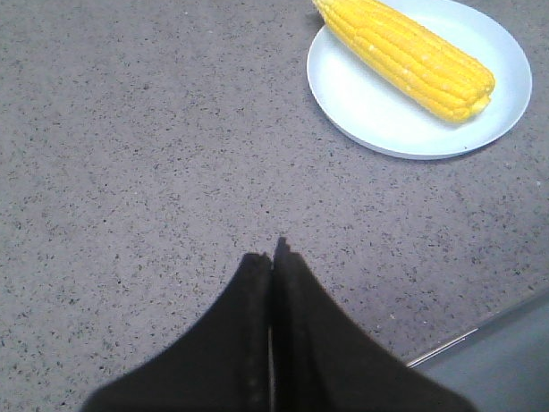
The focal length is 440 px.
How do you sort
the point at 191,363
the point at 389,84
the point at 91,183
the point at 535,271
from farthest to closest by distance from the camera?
1. the point at 389,84
2. the point at 91,183
3. the point at 535,271
4. the point at 191,363

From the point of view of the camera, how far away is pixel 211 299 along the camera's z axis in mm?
303

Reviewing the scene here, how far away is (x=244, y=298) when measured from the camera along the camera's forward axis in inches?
3.73

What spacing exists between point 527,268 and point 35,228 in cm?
35.6

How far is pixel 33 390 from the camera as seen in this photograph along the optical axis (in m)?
0.283

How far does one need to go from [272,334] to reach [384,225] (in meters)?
0.229

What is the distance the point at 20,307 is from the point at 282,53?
30.0cm

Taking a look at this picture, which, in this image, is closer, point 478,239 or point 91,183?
point 478,239

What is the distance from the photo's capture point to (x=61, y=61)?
420 mm

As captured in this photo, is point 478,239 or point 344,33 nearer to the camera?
point 478,239

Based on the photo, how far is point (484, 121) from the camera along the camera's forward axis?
0.357m

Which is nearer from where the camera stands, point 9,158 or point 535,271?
point 535,271

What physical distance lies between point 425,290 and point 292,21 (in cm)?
28.7

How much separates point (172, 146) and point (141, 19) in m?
0.169

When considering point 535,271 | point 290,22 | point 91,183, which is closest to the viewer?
point 535,271

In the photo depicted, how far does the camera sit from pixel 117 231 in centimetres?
33.1

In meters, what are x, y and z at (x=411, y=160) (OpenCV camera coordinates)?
(0.109, -0.036, 0.347)

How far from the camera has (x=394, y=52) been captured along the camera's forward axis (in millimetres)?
346

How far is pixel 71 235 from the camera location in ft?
1.090

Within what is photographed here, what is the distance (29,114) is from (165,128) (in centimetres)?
12.7

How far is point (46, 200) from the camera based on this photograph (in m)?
0.348

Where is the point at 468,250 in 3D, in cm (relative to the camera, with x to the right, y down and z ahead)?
(13.6, 3.1, 31.1)

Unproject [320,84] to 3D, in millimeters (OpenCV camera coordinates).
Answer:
(40, -106, 378)
